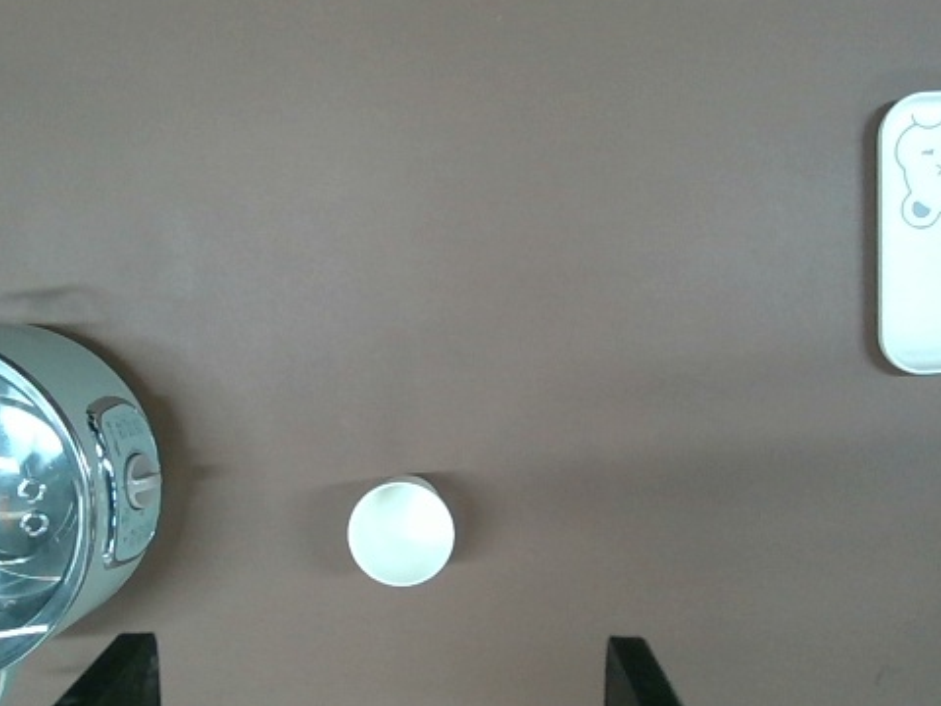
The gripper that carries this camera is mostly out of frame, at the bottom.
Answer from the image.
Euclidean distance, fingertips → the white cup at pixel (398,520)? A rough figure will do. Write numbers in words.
Thirty-nine centimetres

